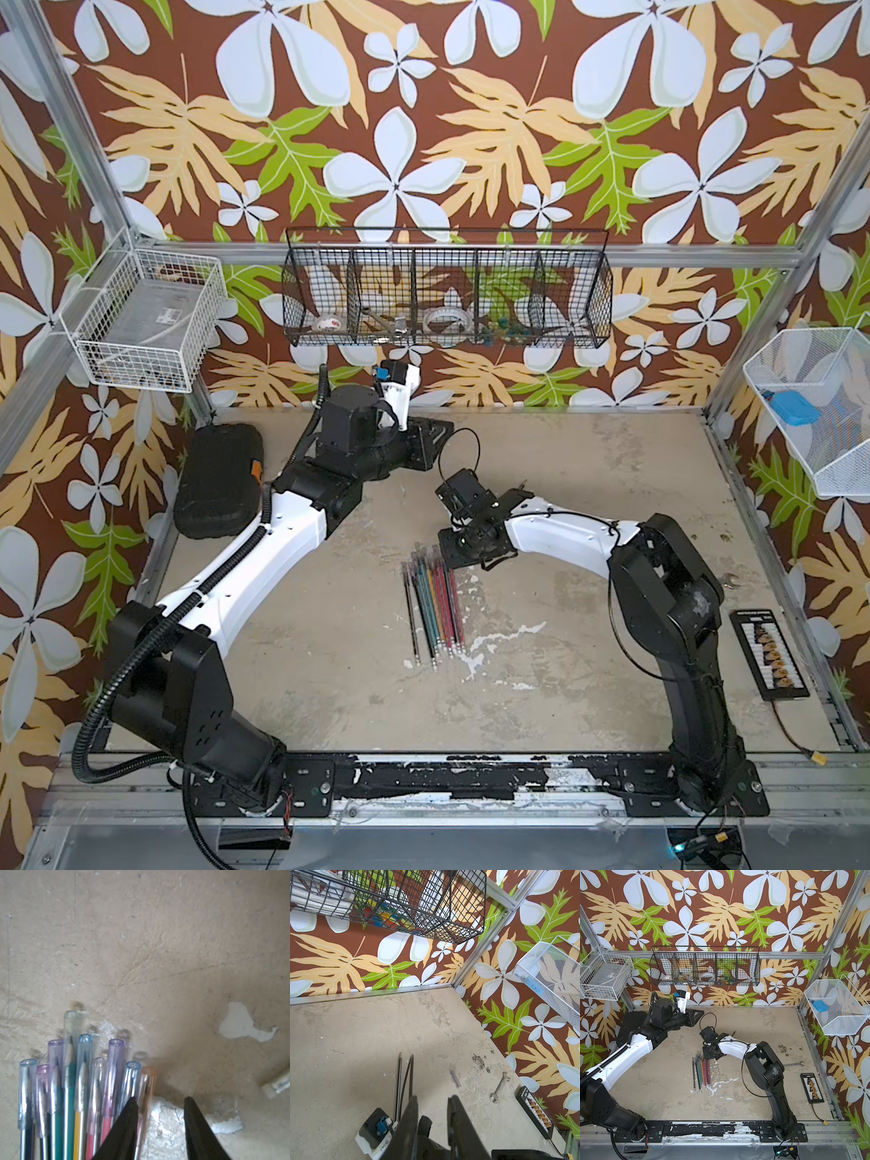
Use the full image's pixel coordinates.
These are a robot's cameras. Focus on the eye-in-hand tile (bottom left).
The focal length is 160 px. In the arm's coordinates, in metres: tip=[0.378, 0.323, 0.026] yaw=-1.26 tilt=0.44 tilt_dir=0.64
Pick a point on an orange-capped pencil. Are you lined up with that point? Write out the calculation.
Orange-capped pencil: at (148, 1079)
Going straight down, the gripper lands at: (163, 1096)
Offset right in the image: about -0.010 m
Offset up in the image: about 0.012 m
Image right, in the arm's axes = (cos(yaw), sin(yaw)) = (cos(-1.26), sin(-1.26)) = (0.306, -0.952)
Image up, in the arm's axes = (-sin(yaw), cos(yaw)) = (0.952, 0.306)
Move = offset right * image right + offset up * image up = -0.010 * (0.306, -0.952) + 0.012 * (0.952, 0.306) = (0.008, 0.013) m
New position = tip + move = (0.378, 0.323) + (0.008, 0.013) = (0.386, 0.336) m
Length of the move = sqrt(0.008^2 + 0.013^2) = 0.015 m
Lined up (within 0.02 m)? 0.015 < 0.02, so yes
